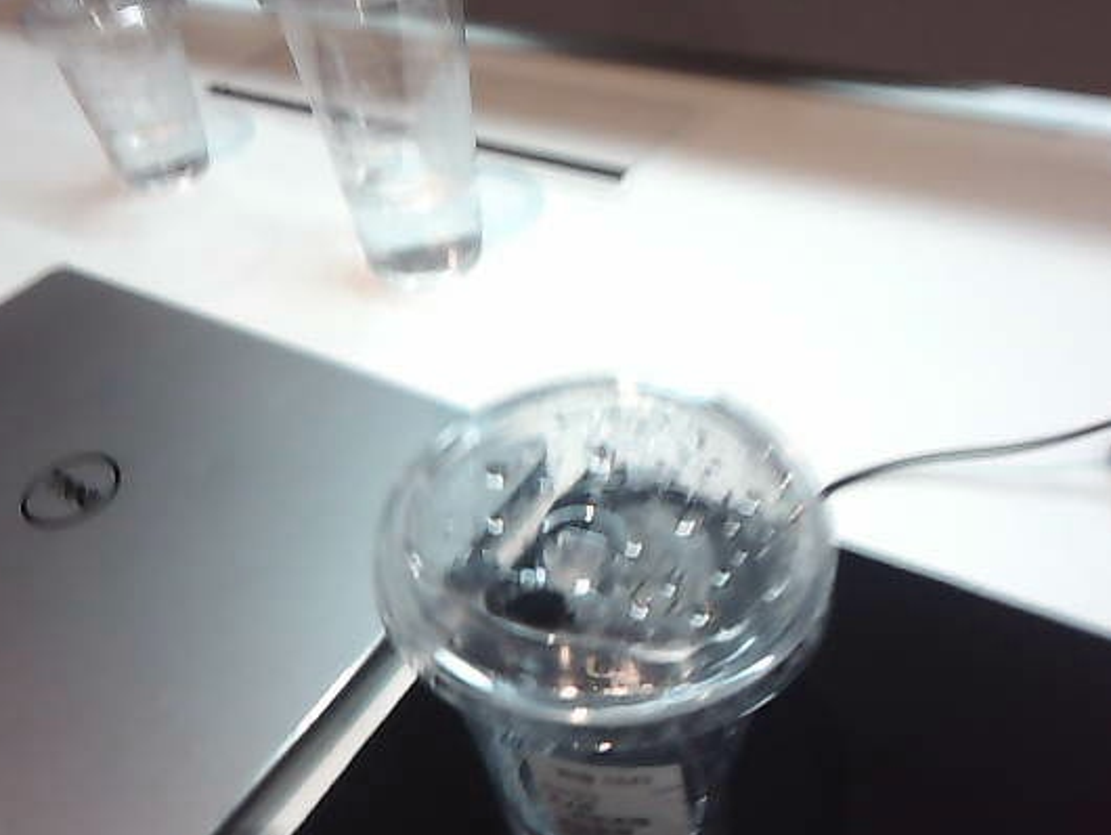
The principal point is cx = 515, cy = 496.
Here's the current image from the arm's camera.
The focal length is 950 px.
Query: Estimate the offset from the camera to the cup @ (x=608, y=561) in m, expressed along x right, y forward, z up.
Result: [0.018, 0.187, -0.013]
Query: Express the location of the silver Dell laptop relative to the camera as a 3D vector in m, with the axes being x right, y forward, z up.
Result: [-0.147, 0.336, -0.049]
